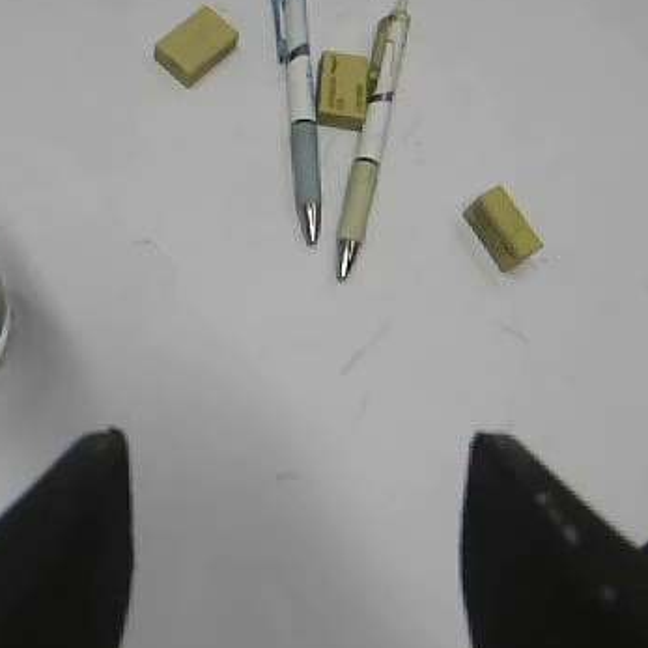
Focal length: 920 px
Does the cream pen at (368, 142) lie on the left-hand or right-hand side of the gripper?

right

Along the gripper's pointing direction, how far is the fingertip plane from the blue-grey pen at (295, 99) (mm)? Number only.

298

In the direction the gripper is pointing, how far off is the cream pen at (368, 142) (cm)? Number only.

28.9

